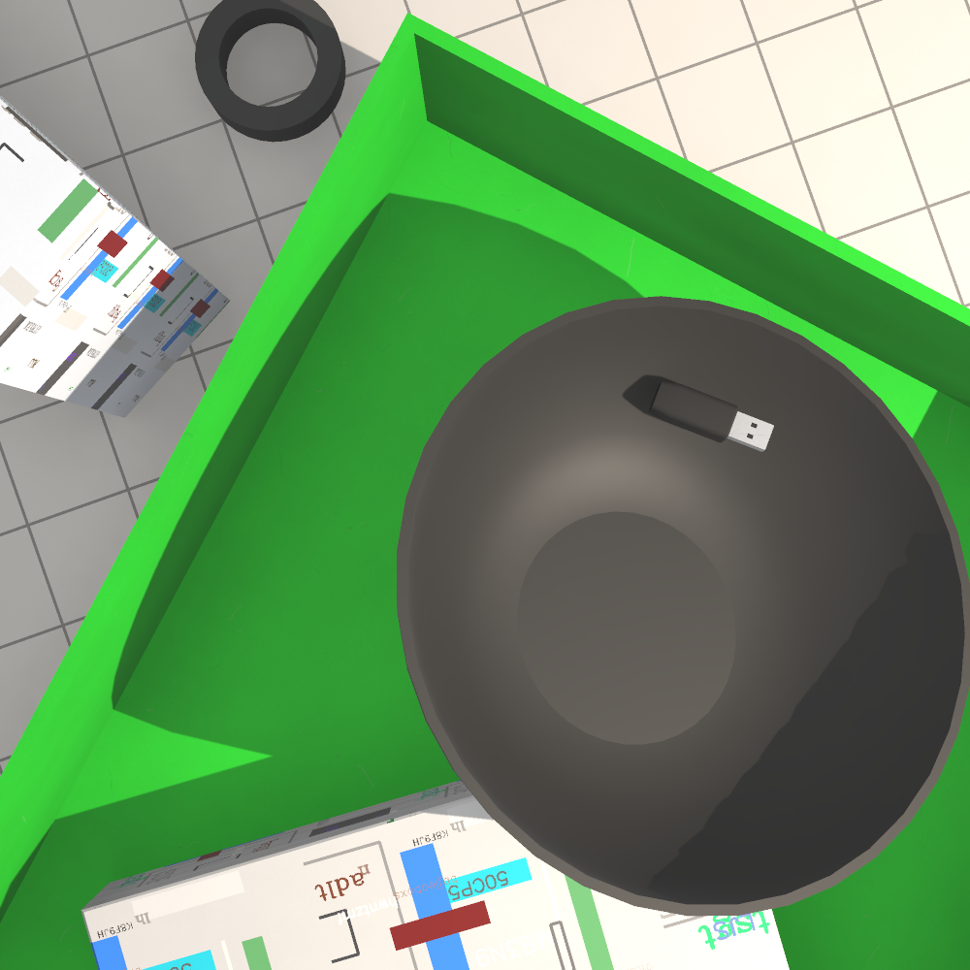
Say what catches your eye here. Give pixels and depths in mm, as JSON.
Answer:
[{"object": "plug", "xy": [708, 416], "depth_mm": 580}]

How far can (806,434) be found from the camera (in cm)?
59.6

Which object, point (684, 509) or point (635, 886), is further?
point (684, 509)

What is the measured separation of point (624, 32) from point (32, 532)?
25.8cm

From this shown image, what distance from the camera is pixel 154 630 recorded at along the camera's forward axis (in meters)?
0.64

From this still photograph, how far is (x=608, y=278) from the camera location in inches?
25.42

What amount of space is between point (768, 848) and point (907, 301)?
161 mm

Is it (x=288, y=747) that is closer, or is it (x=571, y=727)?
(x=571, y=727)

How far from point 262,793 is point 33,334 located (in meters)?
0.22

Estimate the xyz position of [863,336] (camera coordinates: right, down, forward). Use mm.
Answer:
(120, -47, 619)

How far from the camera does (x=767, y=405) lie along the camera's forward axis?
0.59 metres

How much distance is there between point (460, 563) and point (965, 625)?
5.86 inches

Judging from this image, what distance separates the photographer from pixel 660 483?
60.5cm

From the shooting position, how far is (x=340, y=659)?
2.111ft

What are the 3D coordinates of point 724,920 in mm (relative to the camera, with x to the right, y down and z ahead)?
(73, 133, 595)

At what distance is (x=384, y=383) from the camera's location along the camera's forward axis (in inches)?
25.40

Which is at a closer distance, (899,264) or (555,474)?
(555,474)

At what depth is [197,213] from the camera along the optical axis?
649 millimetres
